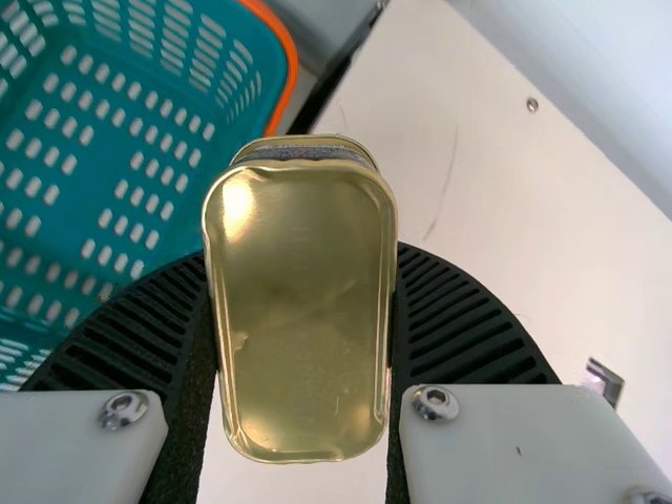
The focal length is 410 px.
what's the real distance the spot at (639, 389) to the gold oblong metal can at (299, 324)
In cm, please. 50.1 centimetres
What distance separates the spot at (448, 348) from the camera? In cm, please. 8.6 centimetres
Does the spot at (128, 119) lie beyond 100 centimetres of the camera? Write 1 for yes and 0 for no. 0
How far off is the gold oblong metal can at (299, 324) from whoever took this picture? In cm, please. 10.9 centimetres
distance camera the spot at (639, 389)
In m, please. 0.446 metres
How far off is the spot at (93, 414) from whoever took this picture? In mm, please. 66 millimetres
